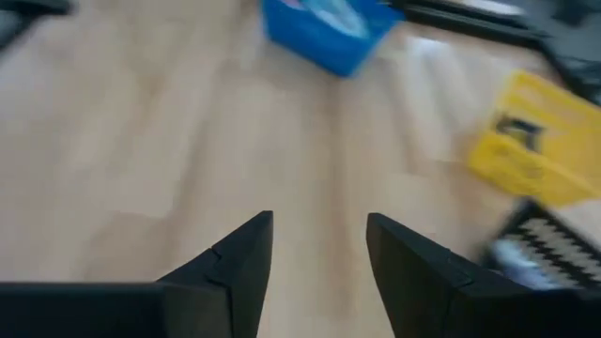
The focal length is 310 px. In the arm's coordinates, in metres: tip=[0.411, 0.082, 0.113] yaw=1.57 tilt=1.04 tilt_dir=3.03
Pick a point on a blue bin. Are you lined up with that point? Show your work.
Blue bin: at (334, 50)
Where the gripper would land, going straight down: (280, 310)
Error right in the picture ≈ 0.048 m
Error up in the picture ≈ 0.271 m
Picture right, in the arm's axes = (cos(yaw), sin(yaw)) = (cos(1.57), sin(1.57)) = (0.001, 1.000)
Picture up, in the arm's axes = (-sin(yaw), cos(yaw)) = (-1.000, 0.001)
Move = error right × picture right + error up × picture up = 0.048 × (0.001, 1.000) + 0.271 × (-1.000, 0.001) = (-0.271, 0.048) m
Target = tip + move = (0.411, 0.082) + (-0.271, 0.048) = (0.140, 0.130) m
Distance to move = √((-0.271)² + 0.048²) = 0.275 m
Lined up (within 0.02 m)? 0.275 ≥ 0.02, so no
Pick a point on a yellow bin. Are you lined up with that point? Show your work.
Yellow bin: at (539, 174)
Where the gripper would land, going straight down: (280, 310)
Error right in the picture ≈ 0.230 m
Error up in the picture ≈ 0.116 m
Picture right, in the arm's axes = (cos(yaw), sin(yaw)) = (cos(1.57), sin(1.57)) = (0.001, 1.000)
Picture up, in the arm's axes = (-sin(yaw), cos(yaw)) = (-1.000, 0.001)
Move = error right × picture right + error up × picture up = 0.230 × (0.001, 1.000) + 0.116 × (-1.000, 0.001) = (-0.116, 0.230) m
Target = tip + move = (0.411, 0.082) + (-0.116, 0.230) = (0.295, 0.312) m
Distance to move = √((-0.116)² + 0.230²) = 0.258 m
Lined up (within 0.02 m)? 0.258 ≥ 0.02, so no
